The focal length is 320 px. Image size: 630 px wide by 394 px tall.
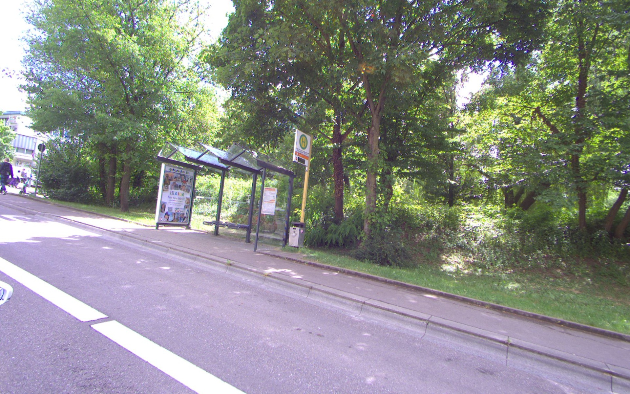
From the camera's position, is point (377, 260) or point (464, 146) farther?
point (464, 146)

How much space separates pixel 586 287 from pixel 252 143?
32.8 meters

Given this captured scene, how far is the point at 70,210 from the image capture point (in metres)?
13.7

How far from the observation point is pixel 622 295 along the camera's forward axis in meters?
8.10

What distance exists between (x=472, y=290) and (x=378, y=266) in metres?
2.62

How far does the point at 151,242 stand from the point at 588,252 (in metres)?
13.0

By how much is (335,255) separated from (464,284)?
3.86 metres

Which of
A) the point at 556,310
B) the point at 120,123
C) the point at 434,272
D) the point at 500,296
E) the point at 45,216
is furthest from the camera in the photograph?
the point at 120,123

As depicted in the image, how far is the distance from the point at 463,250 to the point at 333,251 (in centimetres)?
458

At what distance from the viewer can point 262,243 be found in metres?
12.1

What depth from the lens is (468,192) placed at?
21.5m

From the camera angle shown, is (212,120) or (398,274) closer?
(398,274)

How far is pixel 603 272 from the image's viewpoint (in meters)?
9.26

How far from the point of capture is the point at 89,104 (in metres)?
14.1

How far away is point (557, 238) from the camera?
10808 mm

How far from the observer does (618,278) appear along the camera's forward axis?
9047 millimetres

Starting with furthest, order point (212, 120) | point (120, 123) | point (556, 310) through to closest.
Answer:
point (212, 120) > point (120, 123) > point (556, 310)

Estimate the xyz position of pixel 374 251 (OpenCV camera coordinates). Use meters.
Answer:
(1.71, 1.28, 9.49)

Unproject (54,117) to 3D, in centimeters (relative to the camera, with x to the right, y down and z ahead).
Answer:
(-1024, -334, 1268)

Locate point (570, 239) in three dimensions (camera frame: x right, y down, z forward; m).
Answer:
(8.65, 1.09, 11.03)

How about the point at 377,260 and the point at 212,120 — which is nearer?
the point at 377,260

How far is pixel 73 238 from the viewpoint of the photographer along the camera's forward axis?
8050 mm

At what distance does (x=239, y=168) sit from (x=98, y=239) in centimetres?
417
